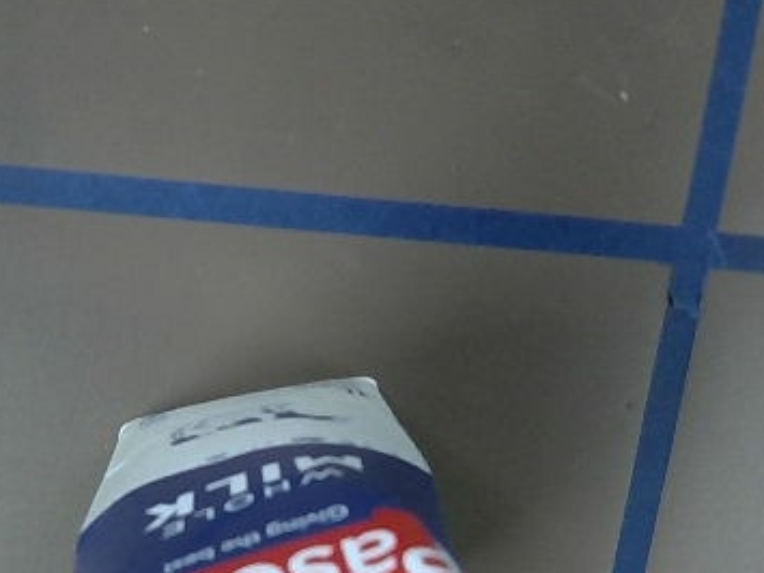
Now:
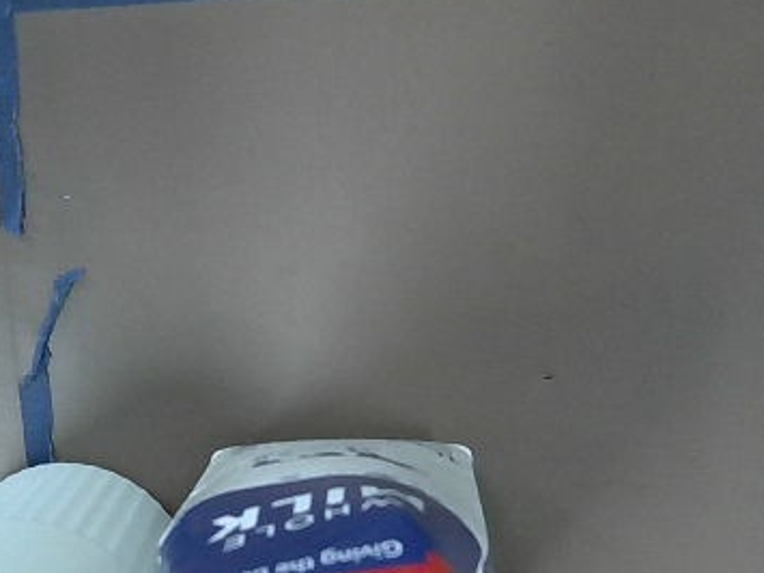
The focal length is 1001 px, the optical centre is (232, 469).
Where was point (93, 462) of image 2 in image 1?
out of view
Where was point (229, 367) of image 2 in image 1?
out of view
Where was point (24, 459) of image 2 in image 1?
out of view
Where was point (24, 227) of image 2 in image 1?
out of view
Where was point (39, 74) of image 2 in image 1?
out of view
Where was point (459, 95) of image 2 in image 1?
out of view
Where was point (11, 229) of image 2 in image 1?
out of view
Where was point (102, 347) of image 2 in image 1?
out of view
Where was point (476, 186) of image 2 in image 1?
out of view
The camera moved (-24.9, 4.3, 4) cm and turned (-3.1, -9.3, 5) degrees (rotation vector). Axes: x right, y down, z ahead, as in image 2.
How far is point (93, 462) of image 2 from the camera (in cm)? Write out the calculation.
In image 1: out of view, so can't triangulate
Depth ≈ 31.1 cm
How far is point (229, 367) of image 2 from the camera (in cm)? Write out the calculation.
In image 1: out of view, so can't triangulate
Depth ≈ 29.6 cm
